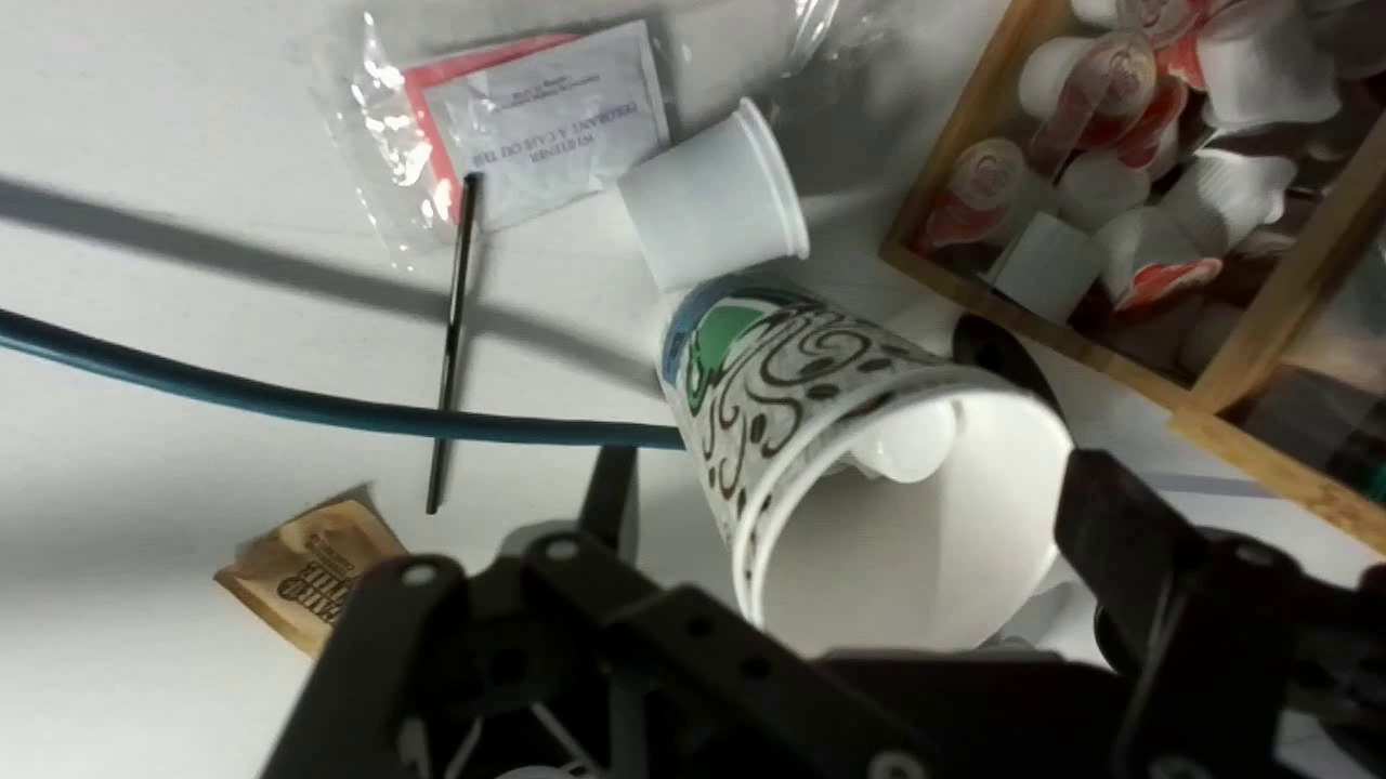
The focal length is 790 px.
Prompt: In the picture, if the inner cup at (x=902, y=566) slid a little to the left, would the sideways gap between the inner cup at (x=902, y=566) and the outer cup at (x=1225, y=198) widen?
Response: yes

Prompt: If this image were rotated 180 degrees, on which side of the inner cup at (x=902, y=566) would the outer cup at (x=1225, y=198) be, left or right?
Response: left

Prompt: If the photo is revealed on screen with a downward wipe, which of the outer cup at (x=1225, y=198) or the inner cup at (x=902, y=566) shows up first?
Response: the outer cup

